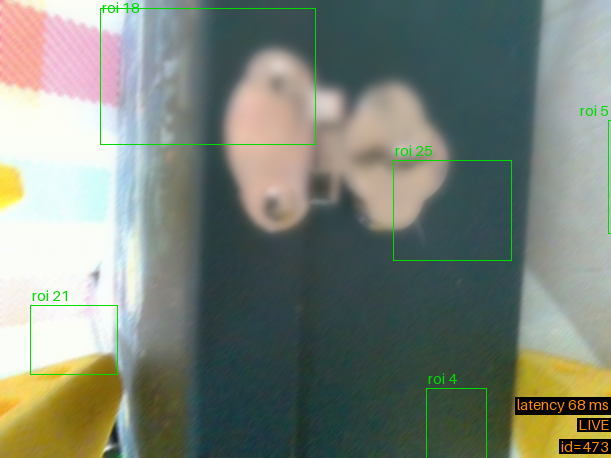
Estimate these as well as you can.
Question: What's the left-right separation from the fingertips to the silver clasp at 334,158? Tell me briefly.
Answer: Close to 0.004 m to the right.

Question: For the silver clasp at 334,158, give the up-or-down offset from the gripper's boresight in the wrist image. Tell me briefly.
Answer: The silver clasp at 334,158 is 0.056 m up.

